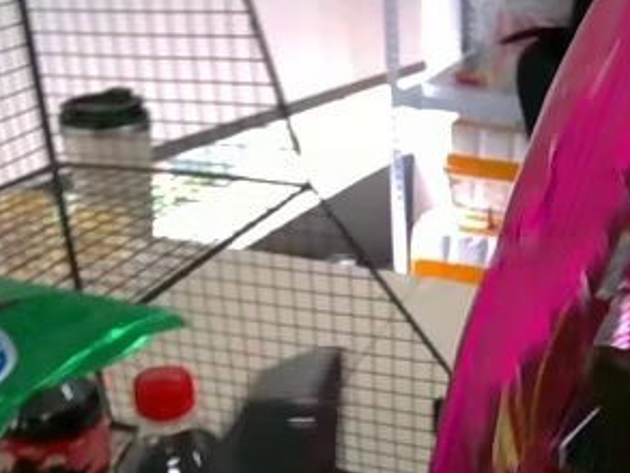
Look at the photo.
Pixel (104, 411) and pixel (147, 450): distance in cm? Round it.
6 centimeters.
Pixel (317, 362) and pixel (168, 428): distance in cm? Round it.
31 centimeters.
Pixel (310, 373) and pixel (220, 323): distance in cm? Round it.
65 centimeters.
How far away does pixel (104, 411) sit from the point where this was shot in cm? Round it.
44 centimeters.
